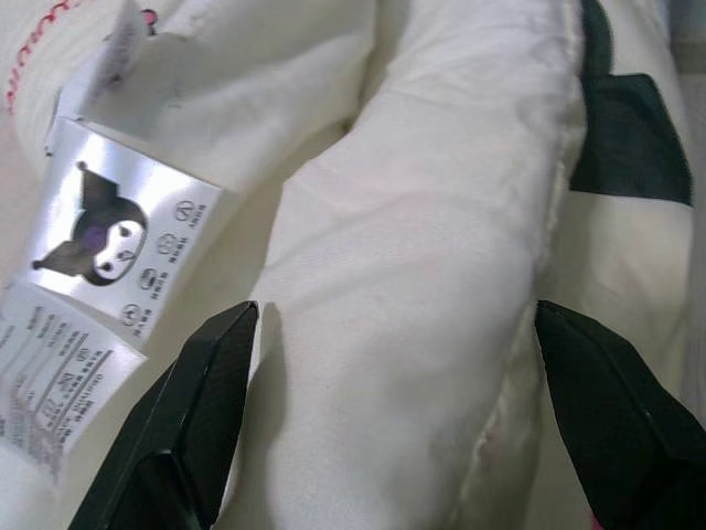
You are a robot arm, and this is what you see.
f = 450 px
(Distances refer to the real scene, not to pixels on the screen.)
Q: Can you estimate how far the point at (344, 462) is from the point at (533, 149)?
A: roughly 9.6 centimeters
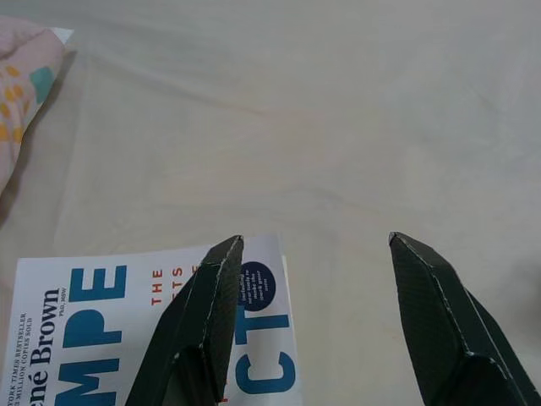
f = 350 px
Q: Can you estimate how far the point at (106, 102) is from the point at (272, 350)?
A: roughly 35.7 centimeters
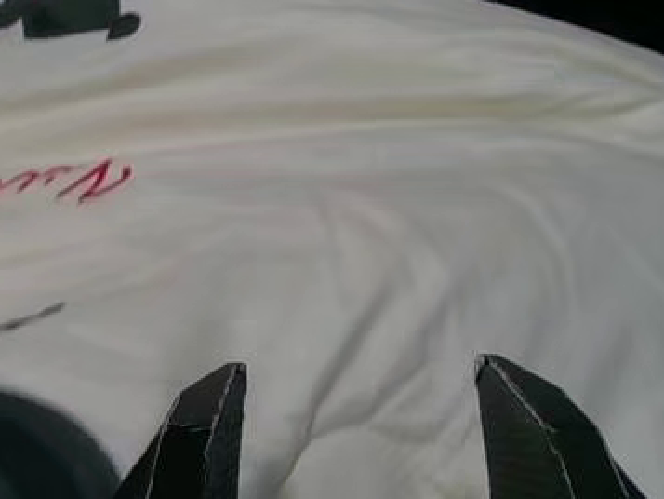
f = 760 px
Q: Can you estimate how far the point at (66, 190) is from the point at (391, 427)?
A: roughly 16.1 centimeters
